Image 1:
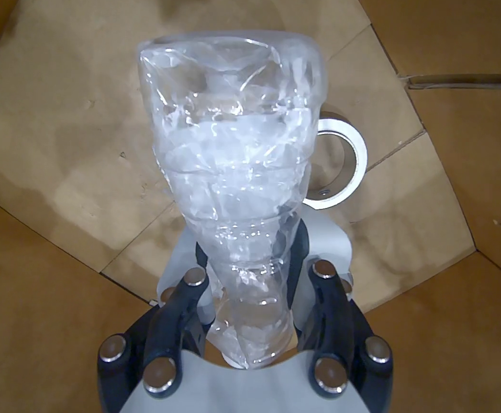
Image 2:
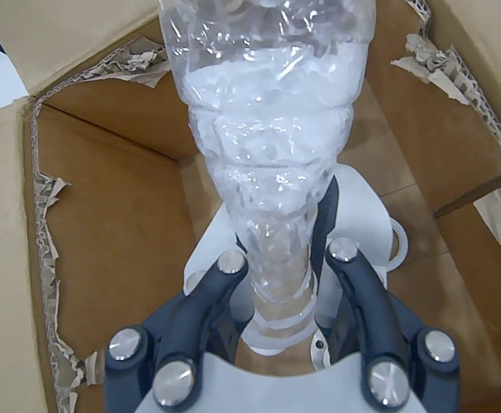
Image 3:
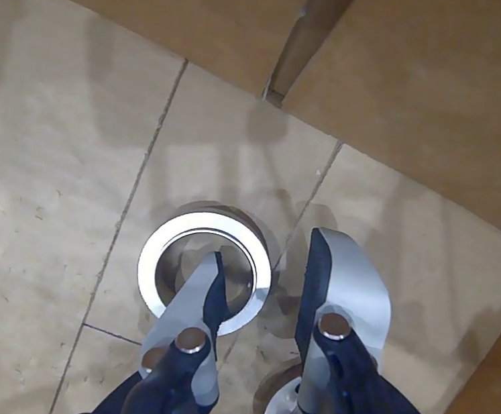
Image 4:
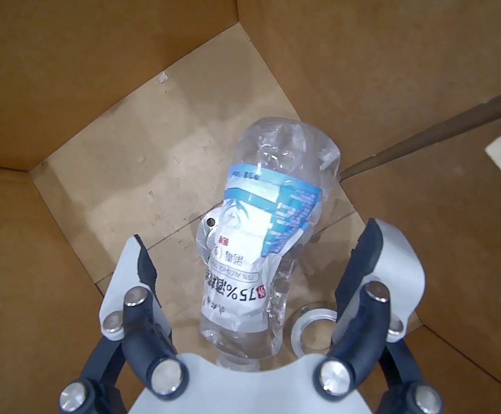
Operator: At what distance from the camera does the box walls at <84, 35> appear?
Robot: The depth of the box walls at <84, 35> is 127 millimetres.
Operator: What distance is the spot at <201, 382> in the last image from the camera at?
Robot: Looking through the camera, the spot at <201, 382> in the last image is about 59 millimetres away.
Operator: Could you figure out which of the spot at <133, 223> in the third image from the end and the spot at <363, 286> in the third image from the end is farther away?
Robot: Of the spot at <133, 223> in the third image from the end and the spot at <363, 286> in the third image from the end, the more distant from the viewpoint is the spot at <133, 223> in the third image from the end.
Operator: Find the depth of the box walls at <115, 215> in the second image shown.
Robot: The camera sees the box walls at <115, 215> in the second image shown at a depth of 245 millimetres.
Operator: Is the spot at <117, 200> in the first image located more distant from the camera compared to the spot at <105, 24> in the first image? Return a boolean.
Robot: True
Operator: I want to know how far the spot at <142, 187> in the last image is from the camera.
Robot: Relative to the camera, the spot at <142, 187> in the last image sits at a depth of 196 millimetres.
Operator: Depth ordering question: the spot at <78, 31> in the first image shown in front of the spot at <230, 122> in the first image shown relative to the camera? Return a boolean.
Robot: False
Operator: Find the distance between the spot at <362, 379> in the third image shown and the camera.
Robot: The camera sees the spot at <362, 379> in the third image shown at a depth of 69 millimetres.
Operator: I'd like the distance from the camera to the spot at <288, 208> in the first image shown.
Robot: The spot at <288, 208> in the first image shown lies at roughly 89 millimetres from the camera.
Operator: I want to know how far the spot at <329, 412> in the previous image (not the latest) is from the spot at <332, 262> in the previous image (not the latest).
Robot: The direct distance between the spot at <329, 412> in the previous image (not the latest) and the spot at <332, 262> in the previous image (not the latest) works out to 41 millimetres.
